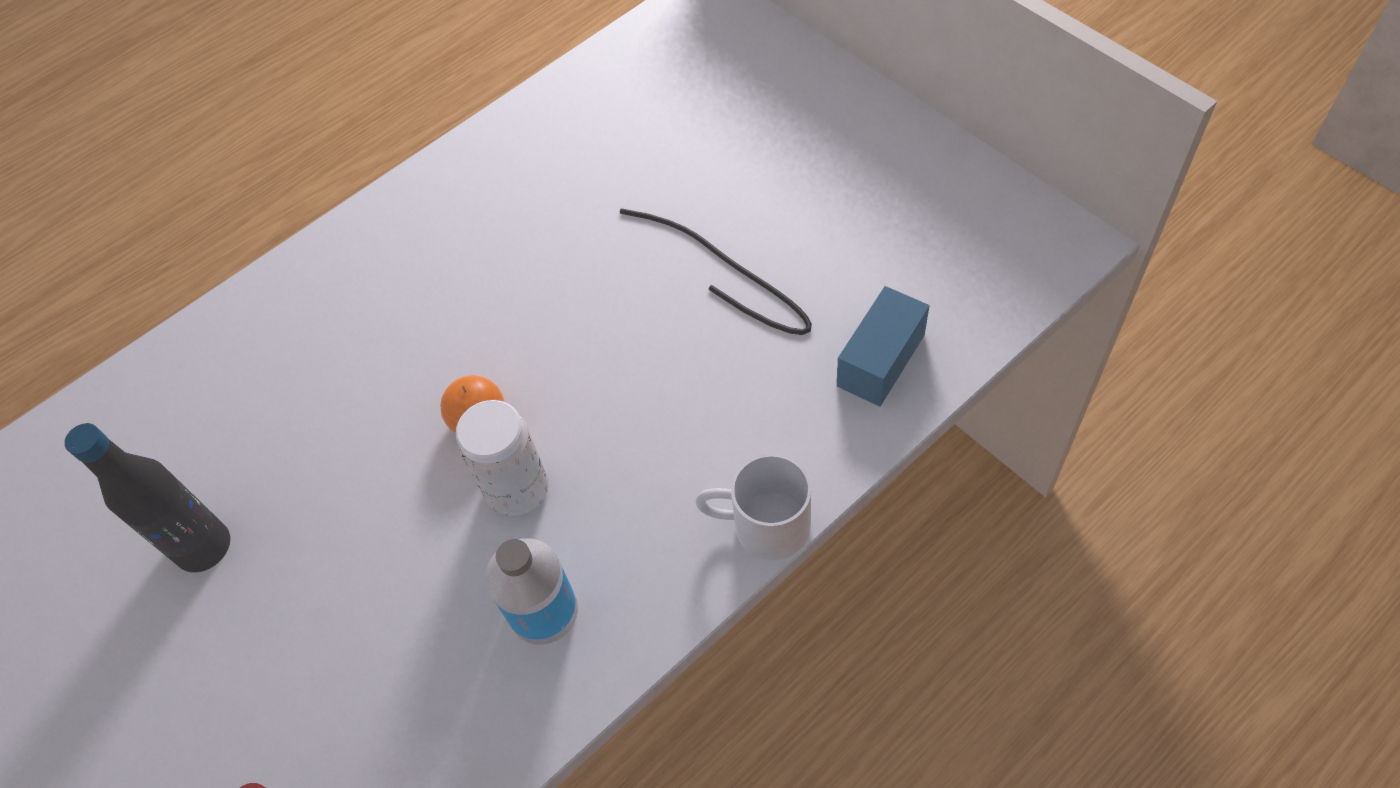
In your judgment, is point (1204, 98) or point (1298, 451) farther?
point (1298, 451)

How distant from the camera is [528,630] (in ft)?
3.50

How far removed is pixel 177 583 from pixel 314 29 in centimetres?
173.7

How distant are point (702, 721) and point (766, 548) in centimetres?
67.2

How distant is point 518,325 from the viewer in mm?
1297

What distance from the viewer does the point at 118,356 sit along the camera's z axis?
1.32 meters

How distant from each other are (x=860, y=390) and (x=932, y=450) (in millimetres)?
722

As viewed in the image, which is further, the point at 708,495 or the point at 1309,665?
the point at 1309,665

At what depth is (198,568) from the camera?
1160 mm

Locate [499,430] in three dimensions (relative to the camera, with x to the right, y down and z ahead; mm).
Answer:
(-189, 34, 1075)

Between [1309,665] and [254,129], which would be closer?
[1309,665]

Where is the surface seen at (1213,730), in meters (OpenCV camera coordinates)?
(0.730, 0.478, 1.621)

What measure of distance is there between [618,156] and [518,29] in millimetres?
1219

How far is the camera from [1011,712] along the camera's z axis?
1.66 metres

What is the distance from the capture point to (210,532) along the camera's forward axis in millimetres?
1142

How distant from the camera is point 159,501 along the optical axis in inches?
41.65

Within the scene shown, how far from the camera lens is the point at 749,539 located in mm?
1102
